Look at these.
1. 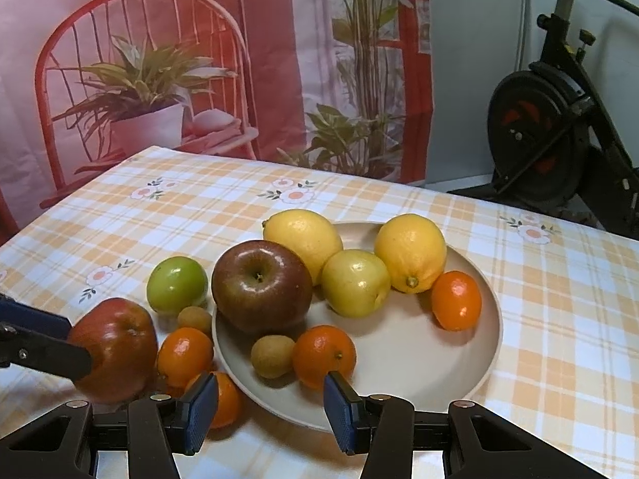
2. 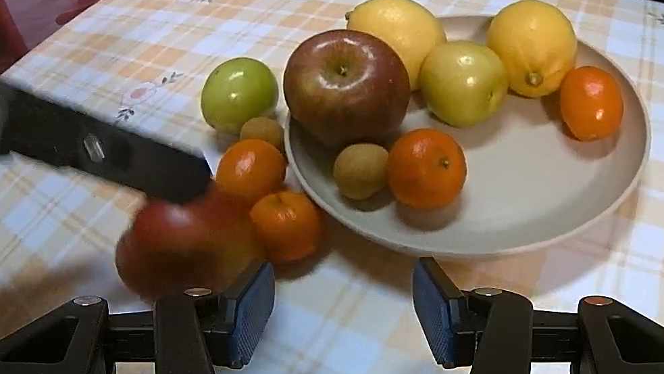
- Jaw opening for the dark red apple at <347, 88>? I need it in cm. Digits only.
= 6.2
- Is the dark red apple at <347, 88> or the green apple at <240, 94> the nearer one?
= dark red apple
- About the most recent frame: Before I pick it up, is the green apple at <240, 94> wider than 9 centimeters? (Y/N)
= N
